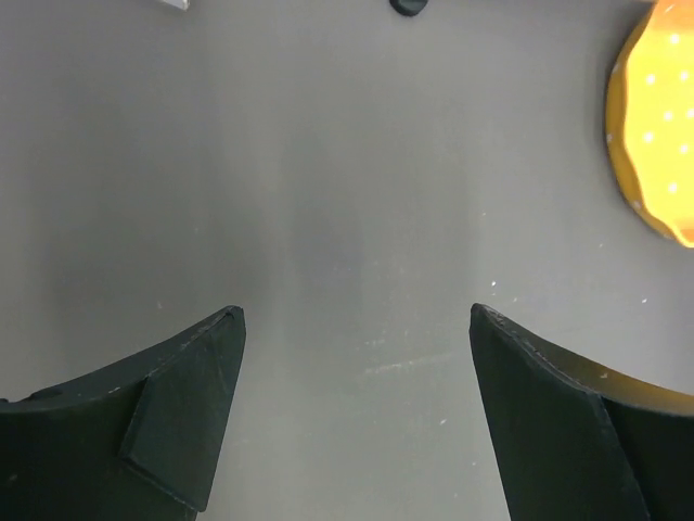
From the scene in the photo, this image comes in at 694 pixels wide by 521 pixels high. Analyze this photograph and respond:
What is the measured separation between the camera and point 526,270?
286mm

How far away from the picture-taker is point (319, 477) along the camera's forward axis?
0.237 meters

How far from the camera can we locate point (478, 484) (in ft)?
0.916

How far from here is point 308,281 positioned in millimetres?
230

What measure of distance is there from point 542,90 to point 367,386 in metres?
0.227

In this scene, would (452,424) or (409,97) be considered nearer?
(409,97)

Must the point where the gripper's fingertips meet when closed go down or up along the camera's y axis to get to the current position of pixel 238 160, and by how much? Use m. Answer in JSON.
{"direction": "up", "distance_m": 0.070}

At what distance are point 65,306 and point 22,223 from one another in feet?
0.132

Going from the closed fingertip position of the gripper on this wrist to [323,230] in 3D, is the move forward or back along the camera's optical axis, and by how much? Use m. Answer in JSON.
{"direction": "forward", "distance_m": 0.083}

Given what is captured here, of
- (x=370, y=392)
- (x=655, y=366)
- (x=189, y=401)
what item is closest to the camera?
(x=189, y=401)

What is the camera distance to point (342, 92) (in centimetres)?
23.3

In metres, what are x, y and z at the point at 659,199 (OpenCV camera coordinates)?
(0.233, -0.047, 0.317)

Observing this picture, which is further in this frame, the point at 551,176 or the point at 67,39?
the point at 551,176

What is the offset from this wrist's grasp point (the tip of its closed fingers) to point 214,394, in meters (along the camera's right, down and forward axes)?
(-0.039, 0.018, -0.032)

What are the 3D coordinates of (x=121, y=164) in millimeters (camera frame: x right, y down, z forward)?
(-107, -45, 195)

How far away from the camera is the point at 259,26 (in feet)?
0.706

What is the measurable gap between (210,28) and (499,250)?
210 millimetres

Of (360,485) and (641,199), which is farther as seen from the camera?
(641,199)

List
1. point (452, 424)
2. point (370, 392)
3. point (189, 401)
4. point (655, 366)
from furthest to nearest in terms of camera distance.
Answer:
point (655, 366), point (452, 424), point (370, 392), point (189, 401)

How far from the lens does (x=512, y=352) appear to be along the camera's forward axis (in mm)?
105

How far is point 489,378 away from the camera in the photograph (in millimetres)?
124

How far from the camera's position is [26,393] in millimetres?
184

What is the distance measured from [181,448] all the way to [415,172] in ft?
0.649

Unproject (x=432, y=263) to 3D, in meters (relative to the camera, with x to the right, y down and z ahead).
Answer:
(0.048, 0.001, 0.259)

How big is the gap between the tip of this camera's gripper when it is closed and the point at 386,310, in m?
0.102

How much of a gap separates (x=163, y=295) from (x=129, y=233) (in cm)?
3.3

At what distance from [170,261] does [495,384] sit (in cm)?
15.8
